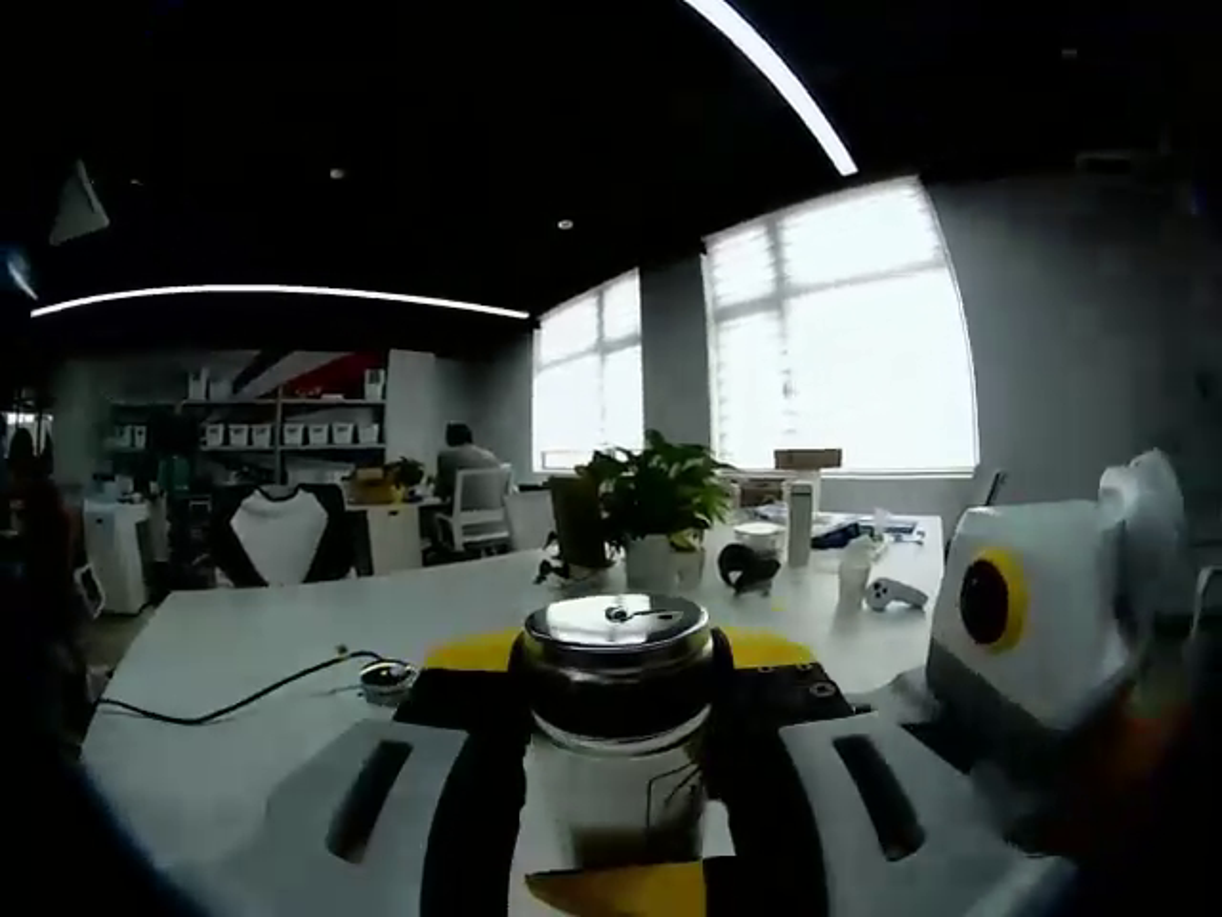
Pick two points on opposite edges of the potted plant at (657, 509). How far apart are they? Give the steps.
Real span: about 30.1 cm
Endpoints: (604, 531), (723, 483)
Span in pixels = sqrt((723 - 604)^2 + (531 - 483)^2) = 128 px
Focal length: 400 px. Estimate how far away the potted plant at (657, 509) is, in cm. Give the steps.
Distance = focal length * real span / span in pixels = 400 * 30.1 / 128 = 94.1 cm
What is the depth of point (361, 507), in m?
2.304
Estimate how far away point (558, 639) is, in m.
0.083
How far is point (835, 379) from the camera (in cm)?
208.4
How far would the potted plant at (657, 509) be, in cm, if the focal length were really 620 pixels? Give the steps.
Distance = focal length * real span / span in pixels = 620 * 30.1 / 128 = 145.8 cm
